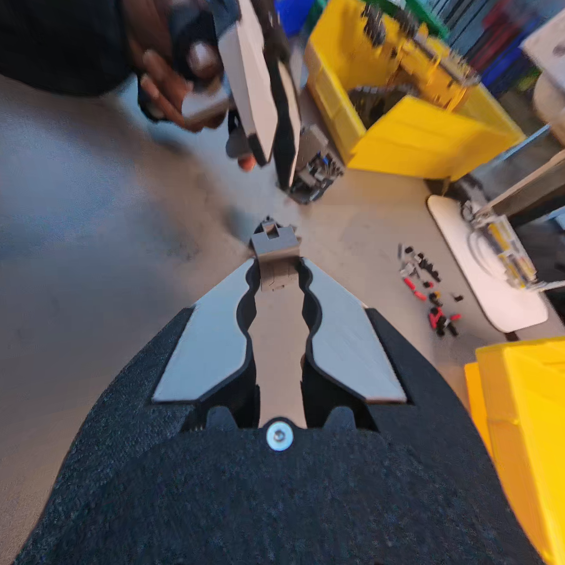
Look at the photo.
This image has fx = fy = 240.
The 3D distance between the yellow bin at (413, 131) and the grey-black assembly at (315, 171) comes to 13.1 cm.
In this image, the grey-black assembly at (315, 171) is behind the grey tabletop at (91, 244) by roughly 11.5 cm.
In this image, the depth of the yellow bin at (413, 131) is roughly 29.0 cm.
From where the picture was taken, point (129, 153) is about 21.1 cm away.
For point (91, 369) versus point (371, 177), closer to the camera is point (91, 369).
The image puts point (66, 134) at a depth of 19.5 cm.
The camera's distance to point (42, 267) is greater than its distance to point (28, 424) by 3.0 cm.
